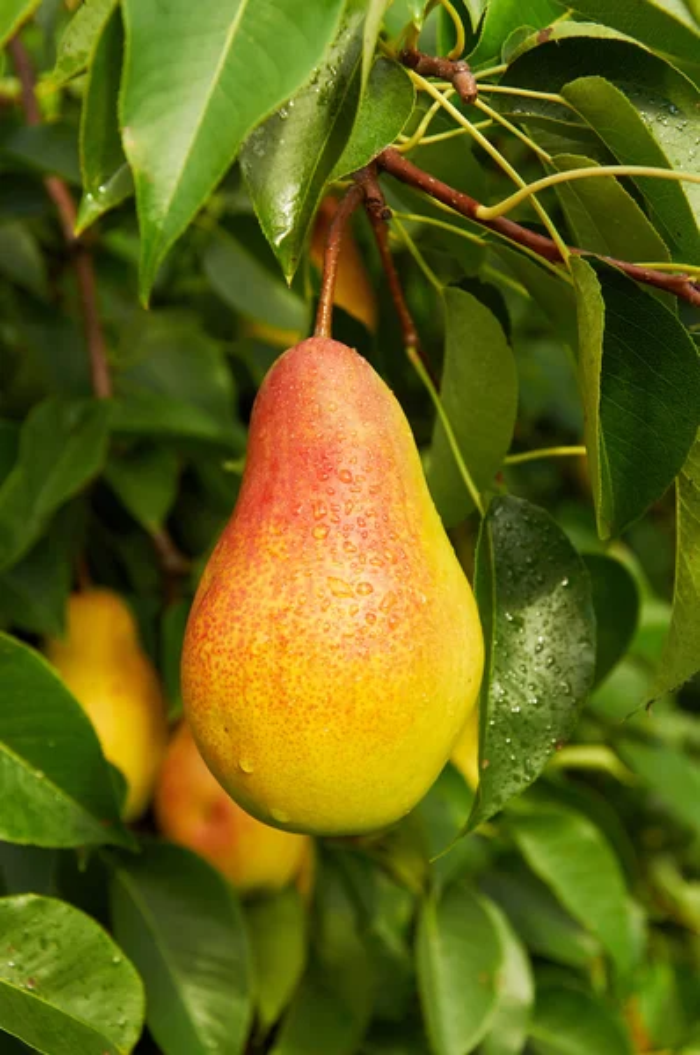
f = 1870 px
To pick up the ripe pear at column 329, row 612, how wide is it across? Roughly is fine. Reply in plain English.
5 cm
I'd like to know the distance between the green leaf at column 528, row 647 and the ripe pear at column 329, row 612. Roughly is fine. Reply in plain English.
Best guess: 6 cm.
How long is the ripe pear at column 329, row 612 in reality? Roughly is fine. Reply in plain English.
around 10 cm
